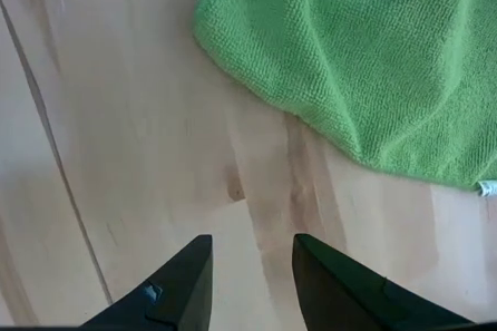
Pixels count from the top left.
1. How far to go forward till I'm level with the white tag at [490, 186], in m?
About 0.146 m along the axis.
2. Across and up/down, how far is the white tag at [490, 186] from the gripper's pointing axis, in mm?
It's 176 mm right and 30 mm down in the gripper's frame.
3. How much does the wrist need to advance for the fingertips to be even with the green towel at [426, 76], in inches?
I'd say 4.8 in.
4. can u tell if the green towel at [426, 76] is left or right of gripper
From what I can see, right.
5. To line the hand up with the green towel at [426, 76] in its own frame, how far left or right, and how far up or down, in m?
It's 0.104 m right and 0.046 m up.
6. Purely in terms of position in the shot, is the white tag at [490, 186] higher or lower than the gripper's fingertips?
The white tag at [490, 186] is higher in the shot.
